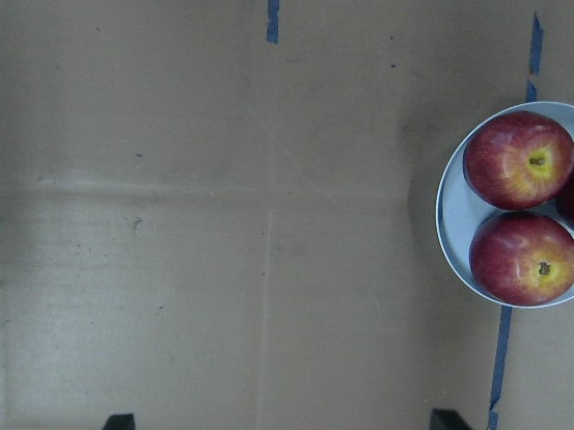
(1) Which way should the end effector shift to line up with the plate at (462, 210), left or right?
a. right
b. left
Solution: a. right
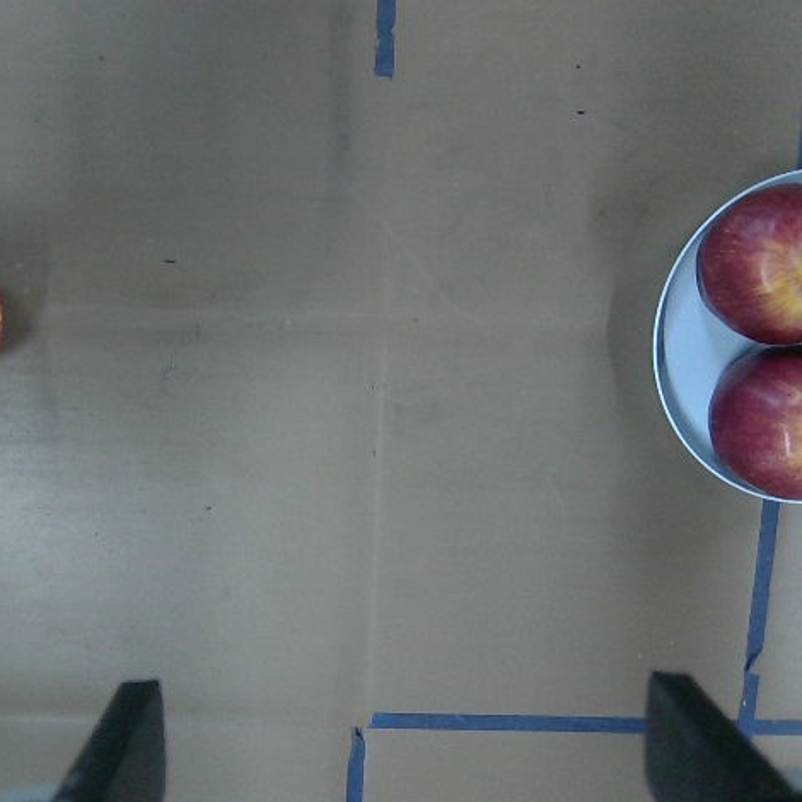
(2) Which way should the end effector shift to line up with the apple at (787, 260), left or right?
a. left
b. right
Solution: b. right
